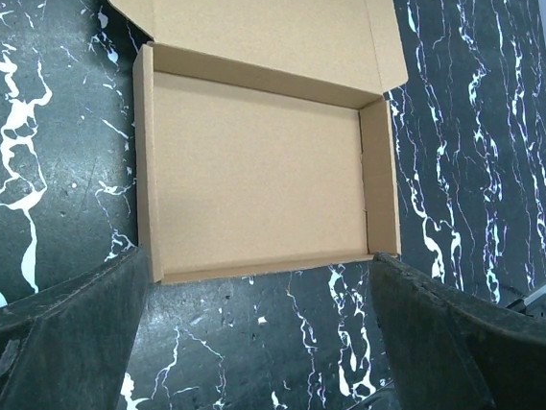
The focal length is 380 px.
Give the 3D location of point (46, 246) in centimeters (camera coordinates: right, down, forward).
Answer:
(-12.1, 2.2, 19.5)

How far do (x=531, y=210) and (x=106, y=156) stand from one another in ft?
1.795

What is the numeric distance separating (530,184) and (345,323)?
15.29 inches

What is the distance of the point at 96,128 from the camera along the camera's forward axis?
215 millimetres

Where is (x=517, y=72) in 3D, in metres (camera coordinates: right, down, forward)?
(0.343, -0.186, 0.536)

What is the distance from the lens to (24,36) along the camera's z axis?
7.81 inches

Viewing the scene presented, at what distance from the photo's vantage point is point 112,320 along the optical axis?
112 mm

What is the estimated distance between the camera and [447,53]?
0.436 m

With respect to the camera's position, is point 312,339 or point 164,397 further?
point 312,339

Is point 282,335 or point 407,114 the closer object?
point 282,335

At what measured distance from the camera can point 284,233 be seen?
0.280m

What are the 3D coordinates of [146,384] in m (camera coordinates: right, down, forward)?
(-0.075, 0.106, 0.217)

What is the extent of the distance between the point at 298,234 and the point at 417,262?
0.152 metres

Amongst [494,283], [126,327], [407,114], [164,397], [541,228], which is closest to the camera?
[126,327]

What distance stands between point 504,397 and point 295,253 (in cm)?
21.9

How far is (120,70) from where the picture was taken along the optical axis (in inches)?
8.89

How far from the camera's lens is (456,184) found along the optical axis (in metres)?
0.422

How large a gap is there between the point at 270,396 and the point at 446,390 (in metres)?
0.205

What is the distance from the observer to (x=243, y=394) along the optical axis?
0.252m

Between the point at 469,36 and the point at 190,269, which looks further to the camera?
the point at 469,36

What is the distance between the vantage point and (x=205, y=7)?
0.766ft

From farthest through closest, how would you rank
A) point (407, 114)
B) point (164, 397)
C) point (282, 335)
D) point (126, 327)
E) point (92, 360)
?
1. point (407, 114)
2. point (282, 335)
3. point (164, 397)
4. point (126, 327)
5. point (92, 360)

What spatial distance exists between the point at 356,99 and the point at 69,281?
270 millimetres
